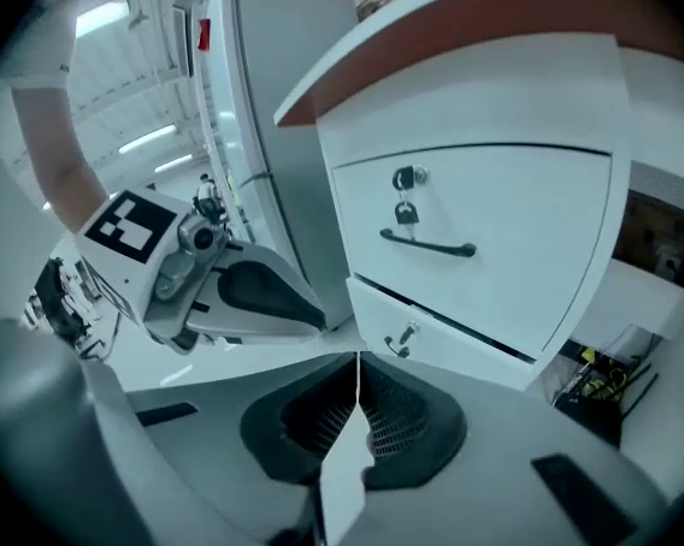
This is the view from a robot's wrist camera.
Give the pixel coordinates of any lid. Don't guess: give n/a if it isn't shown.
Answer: n/a
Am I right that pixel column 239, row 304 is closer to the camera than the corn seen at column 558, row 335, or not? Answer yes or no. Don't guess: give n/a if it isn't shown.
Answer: n/a
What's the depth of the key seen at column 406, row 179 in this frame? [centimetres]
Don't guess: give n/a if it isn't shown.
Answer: approximately 15.5 centimeters
